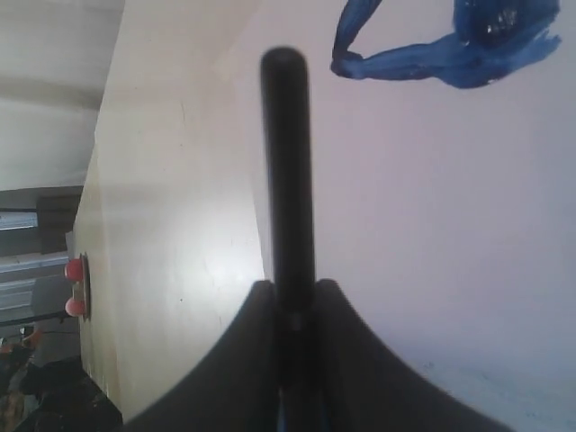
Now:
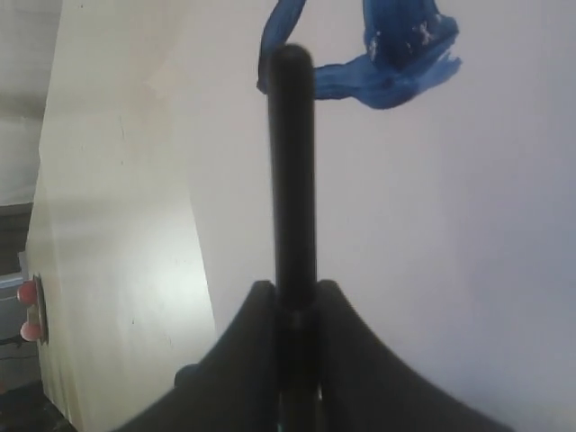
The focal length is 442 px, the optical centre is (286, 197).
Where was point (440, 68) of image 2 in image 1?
[536, 47]
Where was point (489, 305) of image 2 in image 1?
[574, 284]
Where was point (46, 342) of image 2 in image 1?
[88, 318]
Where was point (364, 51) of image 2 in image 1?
[452, 30]
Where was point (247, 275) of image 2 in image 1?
hidden
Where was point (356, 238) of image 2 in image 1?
[430, 217]
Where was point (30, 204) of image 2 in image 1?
[80, 187]
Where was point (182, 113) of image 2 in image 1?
[247, 97]
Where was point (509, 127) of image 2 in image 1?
out of view
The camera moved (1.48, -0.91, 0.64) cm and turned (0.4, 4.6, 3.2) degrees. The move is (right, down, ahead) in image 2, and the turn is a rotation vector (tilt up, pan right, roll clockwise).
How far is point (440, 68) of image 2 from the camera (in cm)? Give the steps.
Match in image 1: (536, 47)
Lens distortion: small
Without the rotation = (536, 47) rotated by (-0.4, -4.6, -3.2) degrees = (482, 44)
Shift in x = 482 − 440 = 42 px
Pixels from centre = 482 − 286 = 196 px
Depth = (focal length × move right − pixels from centre × move ahead) ÷ shift = (442 × 1.48 − 196 × 0.64) ÷ 42 = (654.16 − 125.44) ÷ 42 = 528.72 ÷ 42 = 12.6 cm
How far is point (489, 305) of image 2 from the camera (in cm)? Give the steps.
Match in image 1: (574, 284)
Lens distortion: small
Without the rotation = (574, 284) rotated by (-0.4, -4.6, -3.2) degrees = (530, 269)
Shift in x = 530 − 489 = 41 px
Pixels from centre = 530 − 286 = 244 px
Depth = (focal length × move right − pixels from centre × move ahead) ÷ shift = (442 × 1.48 − 244 × 0.64) ÷ 41 = (654.16 − 156.16) ÷ 41 = 498 ÷ 41 = 12.1 cm
